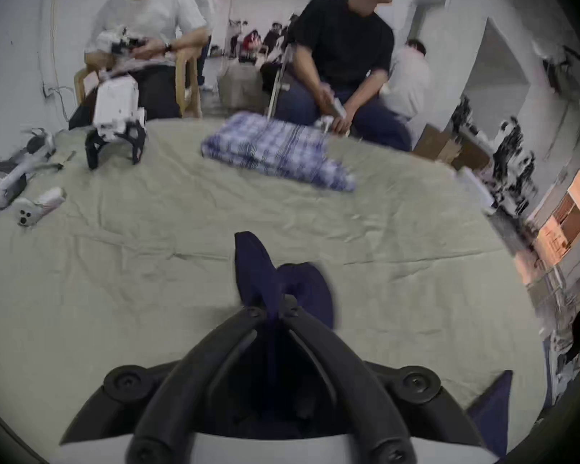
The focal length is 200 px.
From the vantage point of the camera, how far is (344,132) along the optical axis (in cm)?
81.7

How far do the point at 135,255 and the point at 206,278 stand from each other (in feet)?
0.363

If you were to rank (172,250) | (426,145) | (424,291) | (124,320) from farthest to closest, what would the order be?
(426,145)
(424,291)
(172,250)
(124,320)

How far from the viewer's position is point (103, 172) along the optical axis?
302mm

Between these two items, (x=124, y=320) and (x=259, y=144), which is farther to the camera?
(x=259, y=144)

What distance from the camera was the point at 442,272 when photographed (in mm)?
340

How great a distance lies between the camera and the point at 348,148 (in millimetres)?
583

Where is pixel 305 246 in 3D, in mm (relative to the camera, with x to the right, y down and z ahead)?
(23, 22, 309)

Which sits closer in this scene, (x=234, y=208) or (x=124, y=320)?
(x=124, y=320)

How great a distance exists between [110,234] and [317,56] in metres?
0.968

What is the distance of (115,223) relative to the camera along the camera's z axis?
24.6cm

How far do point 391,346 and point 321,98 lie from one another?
786mm

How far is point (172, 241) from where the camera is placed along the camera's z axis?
0.848ft

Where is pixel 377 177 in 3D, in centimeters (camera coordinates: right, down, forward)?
(23.6, -14.1, 50.6)

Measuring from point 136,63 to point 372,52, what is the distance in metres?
1.039

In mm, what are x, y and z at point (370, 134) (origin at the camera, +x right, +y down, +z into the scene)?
(372, -430, 810)

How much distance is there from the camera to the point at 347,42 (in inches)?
23.14

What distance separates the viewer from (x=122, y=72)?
48.5 cm

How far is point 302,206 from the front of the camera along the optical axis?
0.364 m

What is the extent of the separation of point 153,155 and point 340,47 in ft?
2.752

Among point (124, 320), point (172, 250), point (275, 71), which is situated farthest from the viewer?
point (275, 71)

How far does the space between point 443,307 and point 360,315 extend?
0.597 ft

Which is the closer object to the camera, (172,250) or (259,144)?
(172,250)
